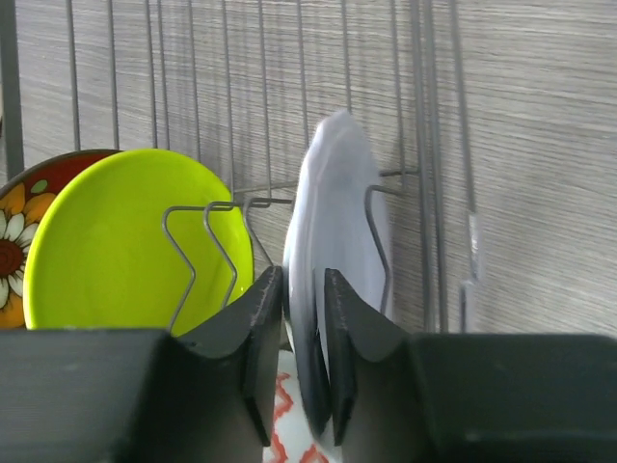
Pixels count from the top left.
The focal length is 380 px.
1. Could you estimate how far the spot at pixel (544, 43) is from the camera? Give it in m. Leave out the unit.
0.201
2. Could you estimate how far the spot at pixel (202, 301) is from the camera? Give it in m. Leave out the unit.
0.242
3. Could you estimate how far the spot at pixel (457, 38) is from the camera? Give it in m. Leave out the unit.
0.220
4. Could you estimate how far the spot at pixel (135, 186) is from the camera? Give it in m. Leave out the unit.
0.204
